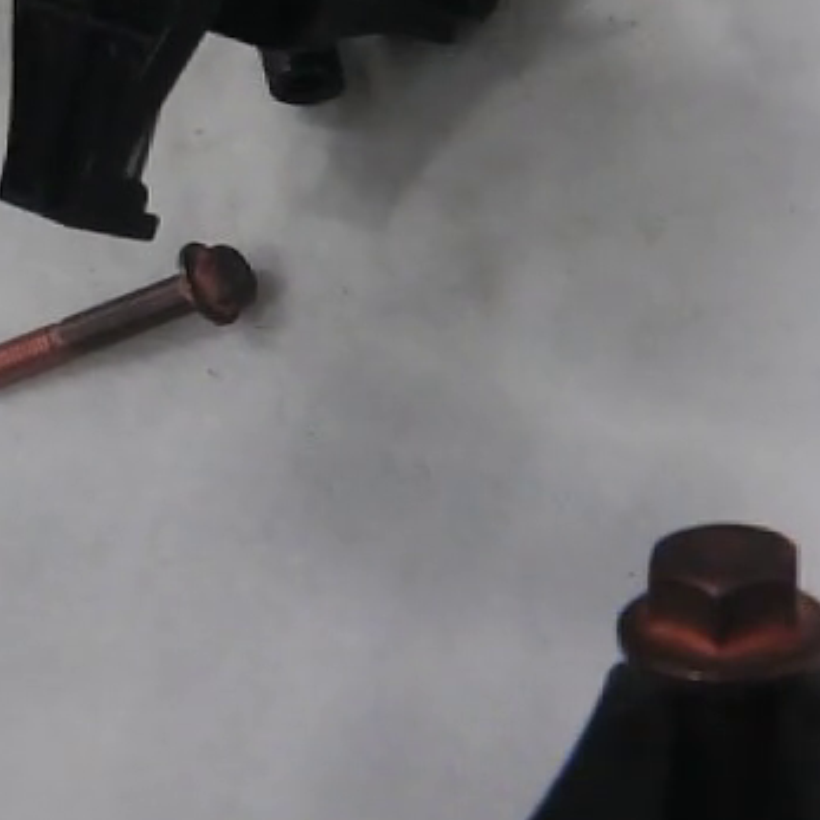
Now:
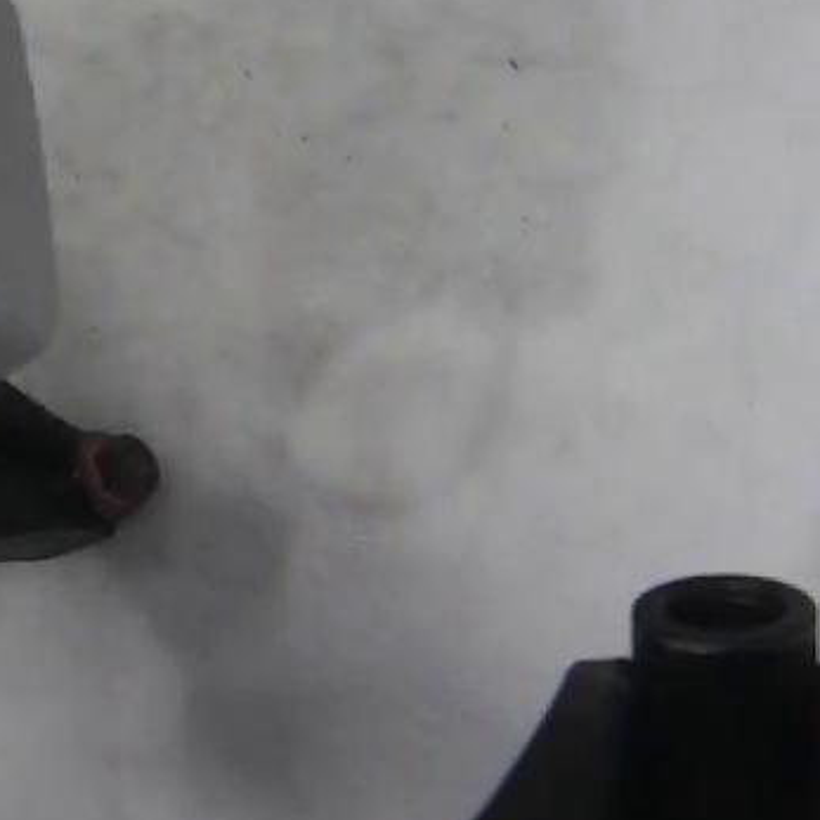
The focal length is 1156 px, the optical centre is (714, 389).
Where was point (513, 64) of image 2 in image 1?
out of view
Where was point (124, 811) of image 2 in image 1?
[250, 586]
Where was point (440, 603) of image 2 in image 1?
[545, 391]
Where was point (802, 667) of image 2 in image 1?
on the gripper
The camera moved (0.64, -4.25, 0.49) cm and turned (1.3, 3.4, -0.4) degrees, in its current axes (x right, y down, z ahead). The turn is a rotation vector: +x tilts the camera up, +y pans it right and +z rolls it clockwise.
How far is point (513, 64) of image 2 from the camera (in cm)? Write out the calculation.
Same point in image 1: out of view, so can't triangulate
Depth: about 27.7 cm
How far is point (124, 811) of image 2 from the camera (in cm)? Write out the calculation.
Same point in image 1: (250, 586)
Lens distortion: small
With the camera's turn undone = (250, 586) rotated by (-1.3, -3.4, 0.4) degrees = (165, 615)
Disparity in y = 615 - 811 = -196 px
Pixels from centre = 615 - 389 = 226 px
Depth = (focal length * move down - pixels from centre * move ahead) / disparity = (1156 * (-4.25) - 226 * 0.49) / (-196) = (-4913 - 110.74) / (-196) = -5023.74 / (-196) = 25.6 cm
